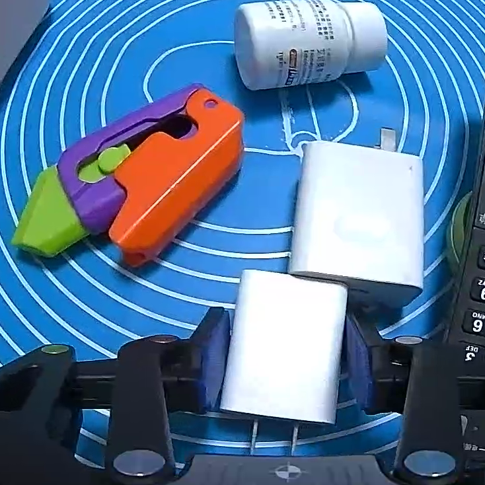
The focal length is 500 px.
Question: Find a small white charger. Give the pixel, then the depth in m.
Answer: x=284, y=347, 0.13 m

